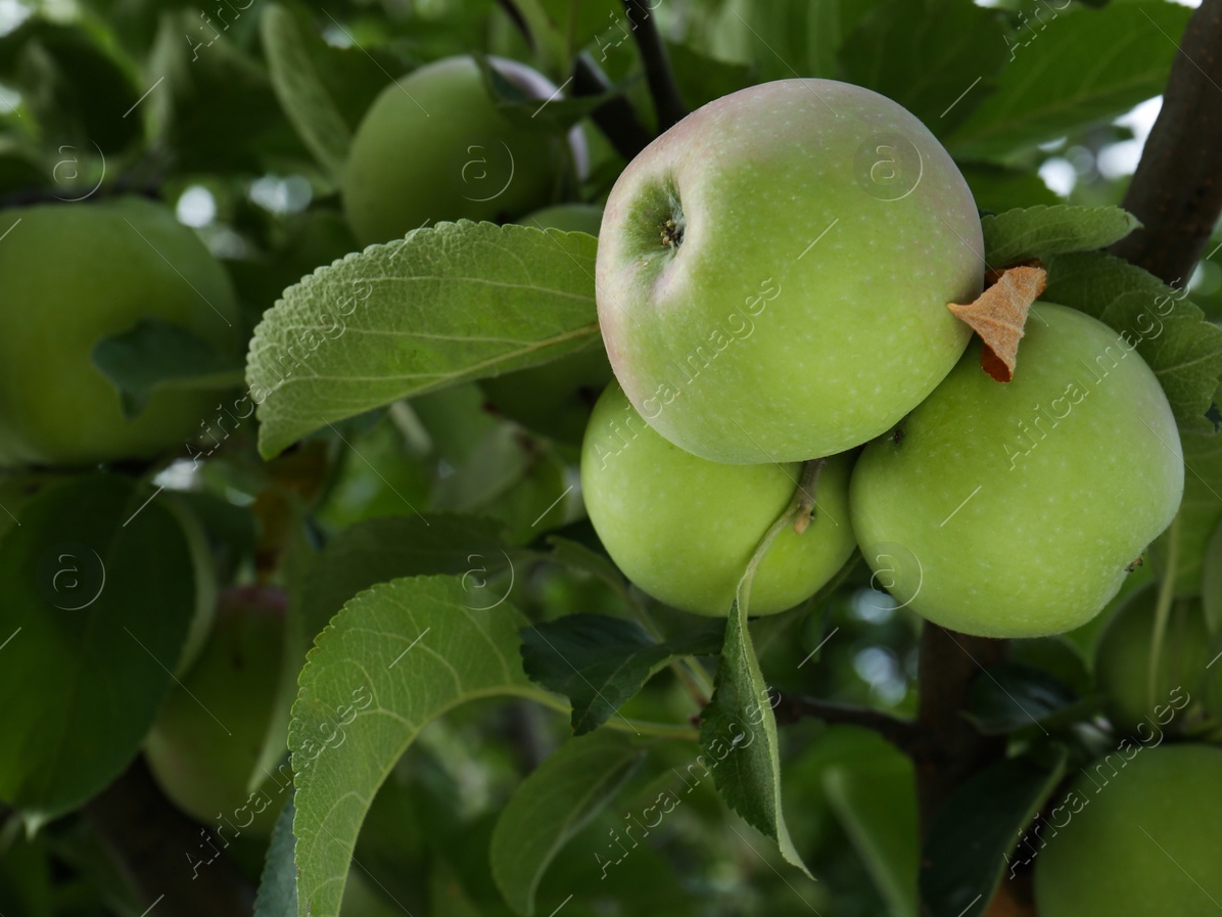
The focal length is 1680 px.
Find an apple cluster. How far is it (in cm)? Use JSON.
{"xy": [852, 379], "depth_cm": 26.4}
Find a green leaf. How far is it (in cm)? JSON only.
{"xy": [76, 641], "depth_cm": 42.4}
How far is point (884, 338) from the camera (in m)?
0.263
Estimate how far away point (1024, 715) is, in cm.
37.6
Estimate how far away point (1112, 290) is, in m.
0.299
